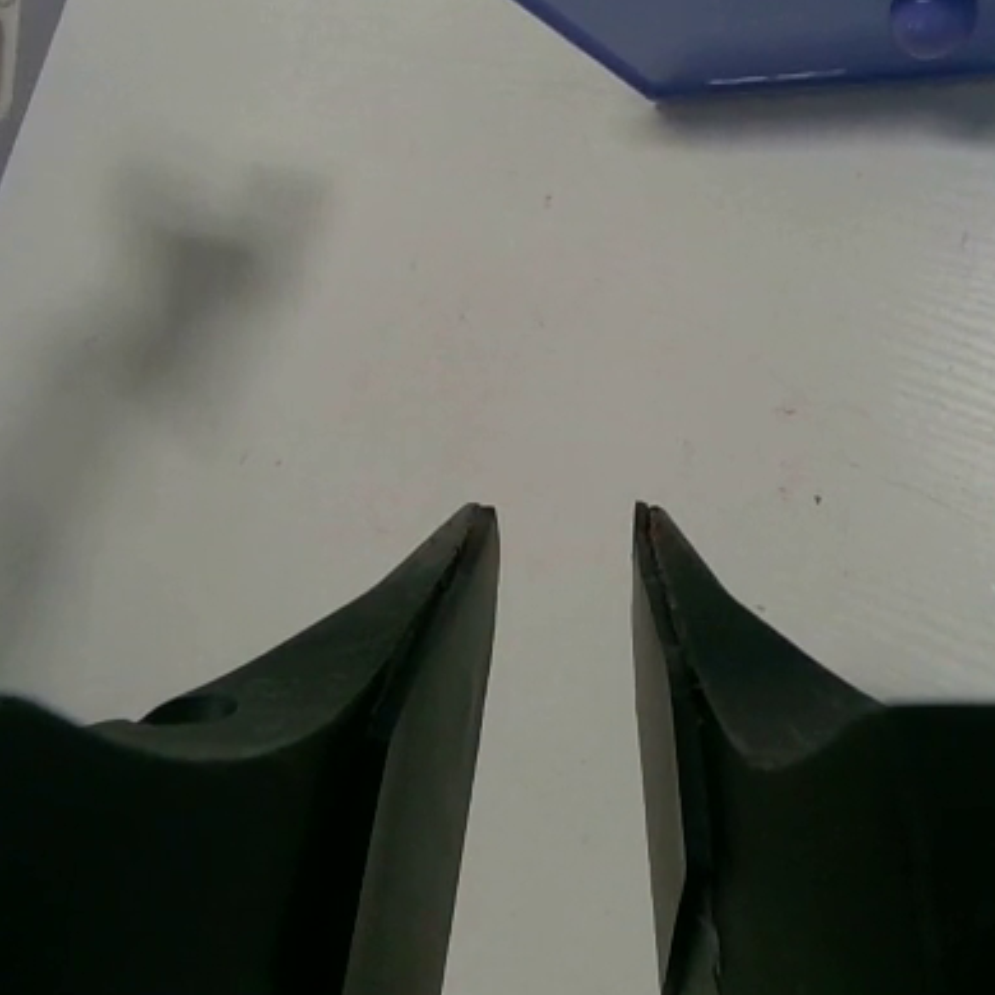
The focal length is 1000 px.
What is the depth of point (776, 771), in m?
0.043
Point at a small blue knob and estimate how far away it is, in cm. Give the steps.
Position in the image: (929, 16)
Endpoints: (891, 13), (974, 20)
Size in the image = sqrt((974 - 891)^2 + (20 - 13)^2) = 83 px
Real size: about 1.8 cm
Distance from the camera = focal length * real size / size in the image = 1000 * 1.8 / 83 = 21.7 cm
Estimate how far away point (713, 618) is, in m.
0.099
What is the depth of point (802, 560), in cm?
25.8
